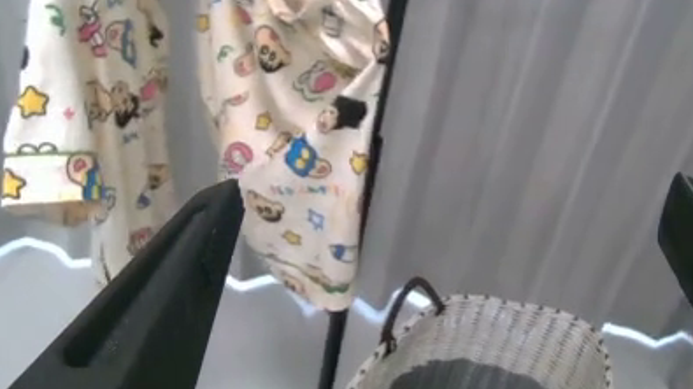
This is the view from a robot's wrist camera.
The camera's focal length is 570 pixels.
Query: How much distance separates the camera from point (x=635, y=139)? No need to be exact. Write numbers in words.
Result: One hundred thirty centimetres.
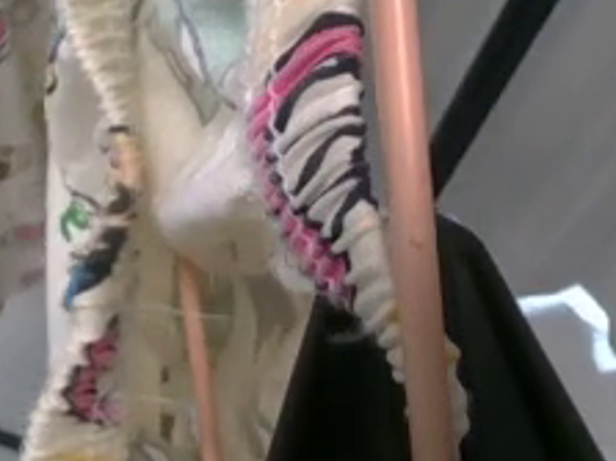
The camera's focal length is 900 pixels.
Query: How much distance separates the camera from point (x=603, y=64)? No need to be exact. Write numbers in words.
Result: One hundred nine centimetres.
